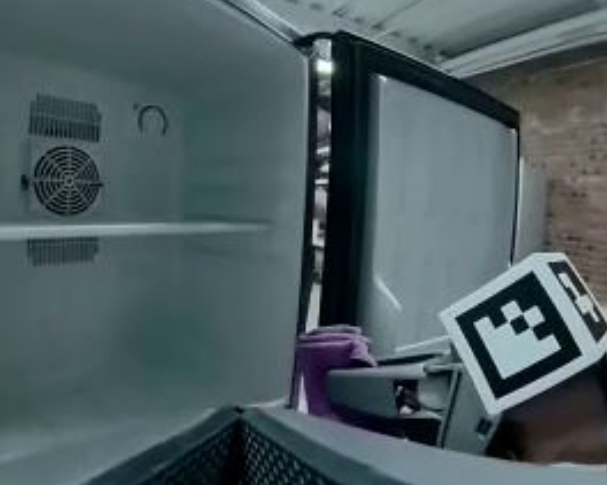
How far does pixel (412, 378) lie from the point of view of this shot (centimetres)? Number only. 22.2
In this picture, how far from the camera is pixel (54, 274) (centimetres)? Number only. 34.0
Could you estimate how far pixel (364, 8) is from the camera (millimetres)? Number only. 2826
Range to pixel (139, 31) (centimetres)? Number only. 27.4
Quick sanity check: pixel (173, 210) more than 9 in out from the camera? yes
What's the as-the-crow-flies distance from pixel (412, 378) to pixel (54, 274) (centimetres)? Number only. 38.4
